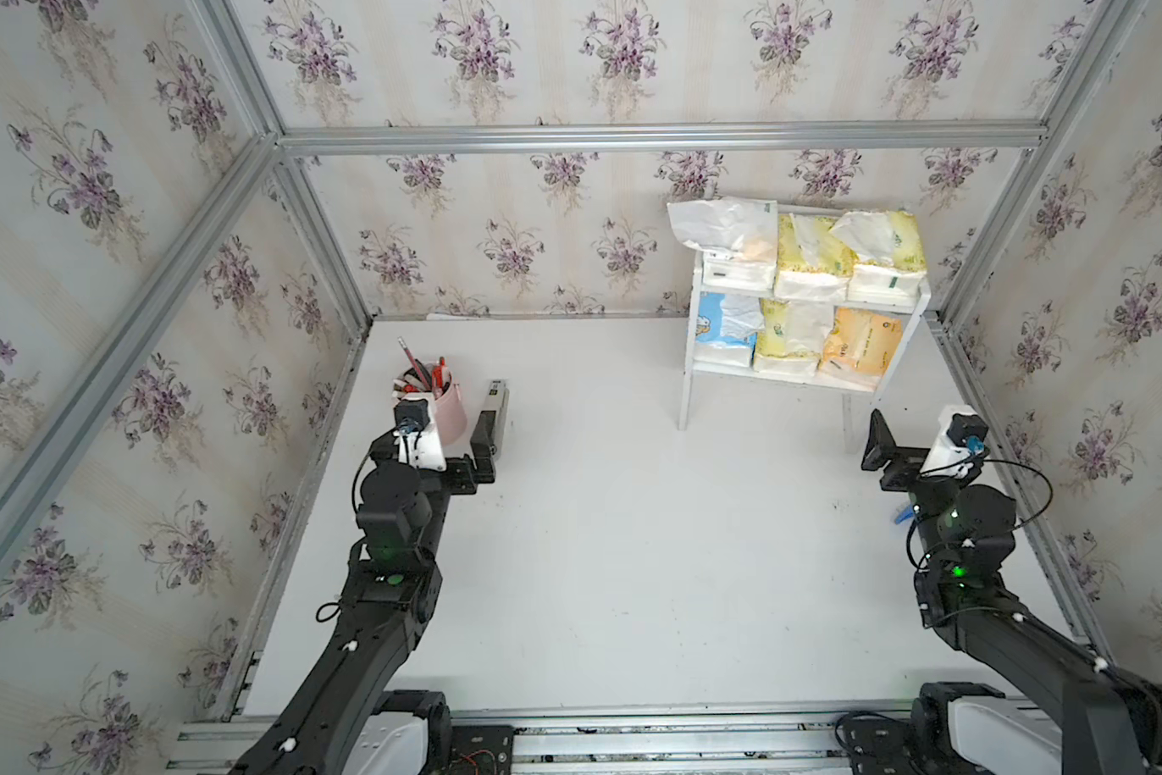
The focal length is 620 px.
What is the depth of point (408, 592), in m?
0.599
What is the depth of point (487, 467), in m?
0.754
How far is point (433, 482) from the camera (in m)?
0.707
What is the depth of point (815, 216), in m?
0.828
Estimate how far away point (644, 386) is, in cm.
111.5
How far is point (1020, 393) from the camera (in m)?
1.083
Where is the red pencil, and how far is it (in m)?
(417, 363), 0.992 m
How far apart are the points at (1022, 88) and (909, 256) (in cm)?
40.3
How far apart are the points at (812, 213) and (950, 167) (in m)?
0.382
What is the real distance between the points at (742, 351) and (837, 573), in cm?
35.1
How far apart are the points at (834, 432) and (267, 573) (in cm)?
92.6
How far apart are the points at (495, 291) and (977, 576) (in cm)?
92.5
